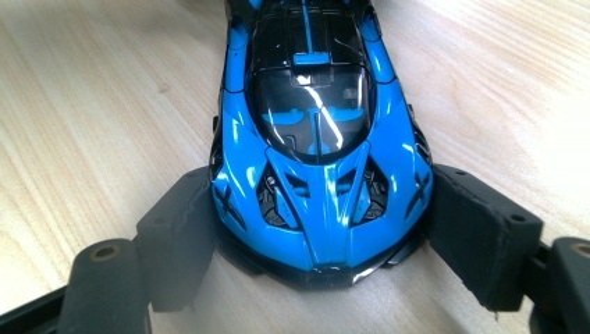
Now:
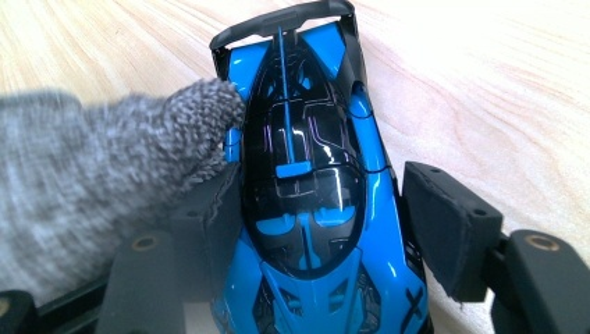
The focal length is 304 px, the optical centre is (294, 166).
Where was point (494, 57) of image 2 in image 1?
[488, 39]
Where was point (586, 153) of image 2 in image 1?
[565, 127]
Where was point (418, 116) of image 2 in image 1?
[419, 79]
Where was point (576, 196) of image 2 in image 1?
[558, 161]
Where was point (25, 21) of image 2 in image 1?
out of view
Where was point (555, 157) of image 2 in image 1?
[540, 128]
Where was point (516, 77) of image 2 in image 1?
[507, 58]
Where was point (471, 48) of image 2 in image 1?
[468, 28]
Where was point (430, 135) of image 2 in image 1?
[430, 97]
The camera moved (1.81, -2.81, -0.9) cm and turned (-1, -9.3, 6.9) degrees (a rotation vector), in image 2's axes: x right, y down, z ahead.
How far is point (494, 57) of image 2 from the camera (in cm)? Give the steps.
Match in image 1: (488, 39)
Lens distortion: small
With the camera's turn undone = (488, 39) rotated by (1, 9.3, -6.9) degrees = (548, -13)
Disparity in y = -13 - 57 = -70 px
Pixels from centre = -13 - 166 = -179 px
Depth = (focal length × move down - pixels from centre × move ahead) / disparity = (304 × (-2.81) - (-179) × (-0.9)) / (-70) = (-854.24 - 161.1) / (-70) = -1015.34 / (-70) = 14.5 cm
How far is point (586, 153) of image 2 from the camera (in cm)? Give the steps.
Match in image 1: (565, 127)
Lens distortion: small
With the camera's turn undone = (565, 127) rotated by (1, 9.3, -6.9) degrees = (662, 72)
Disparity in y = 72 - 153 = -81 px
Pixels from centre = 72 - 166 = -94 px
Depth = (focal length × move down - pixels from centre × move ahead) / disparity = (304 × (-2.81) - (-94) × (-0.9)) / (-81) = (-854.24 - 84.6) / (-81) = -938.84 / (-81) = 11.6 cm
